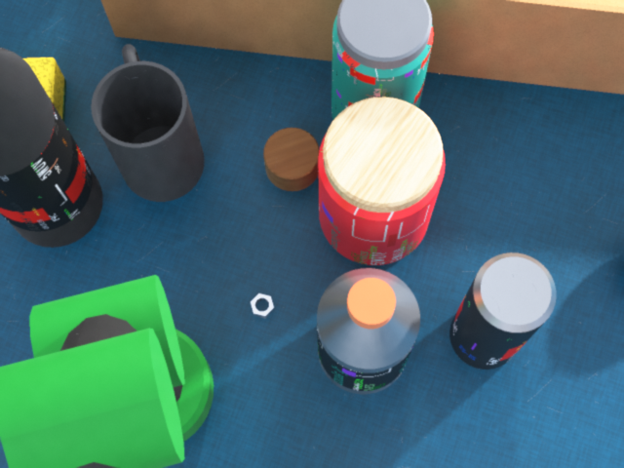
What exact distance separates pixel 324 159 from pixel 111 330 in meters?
0.202

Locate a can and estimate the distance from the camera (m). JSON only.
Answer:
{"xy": [502, 310], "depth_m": 0.620}

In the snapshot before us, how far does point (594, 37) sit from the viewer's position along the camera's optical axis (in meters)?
0.739

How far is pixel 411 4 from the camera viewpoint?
2.210 ft

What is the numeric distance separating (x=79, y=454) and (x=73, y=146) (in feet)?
0.996

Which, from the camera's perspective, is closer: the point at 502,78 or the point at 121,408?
the point at 121,408

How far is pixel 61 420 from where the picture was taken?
448 mm

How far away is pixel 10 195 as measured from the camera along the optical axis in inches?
26.28

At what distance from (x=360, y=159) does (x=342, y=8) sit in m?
0.107

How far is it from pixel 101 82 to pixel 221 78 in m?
0.144

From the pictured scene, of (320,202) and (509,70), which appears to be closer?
(320,202)

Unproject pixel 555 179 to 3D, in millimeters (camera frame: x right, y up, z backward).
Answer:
(197, 44, -791)

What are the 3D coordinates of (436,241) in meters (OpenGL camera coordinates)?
(0.098, -0.006, -0.776)

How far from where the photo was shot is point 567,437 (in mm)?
726

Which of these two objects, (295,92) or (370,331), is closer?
(370,331)

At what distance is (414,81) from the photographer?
2.305 ft

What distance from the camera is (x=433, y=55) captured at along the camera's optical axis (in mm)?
795

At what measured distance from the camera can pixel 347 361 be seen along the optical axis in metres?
0.641
